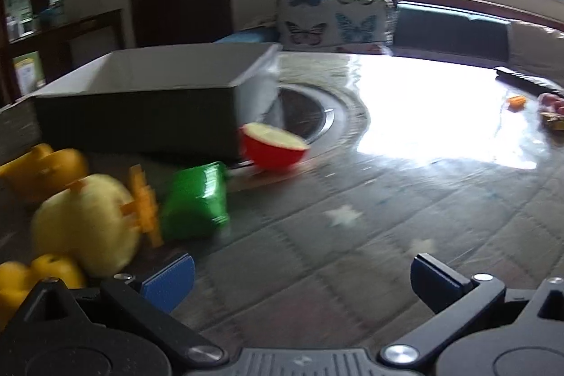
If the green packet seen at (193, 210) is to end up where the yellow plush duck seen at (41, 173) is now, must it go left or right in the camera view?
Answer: left
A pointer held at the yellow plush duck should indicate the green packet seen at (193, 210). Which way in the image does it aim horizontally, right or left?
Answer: right
